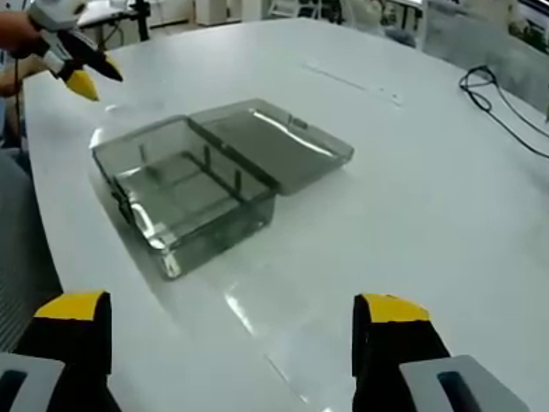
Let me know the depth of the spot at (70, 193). 10.6 inches
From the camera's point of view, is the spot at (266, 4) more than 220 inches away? Nope
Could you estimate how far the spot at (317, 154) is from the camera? 12.5 inches
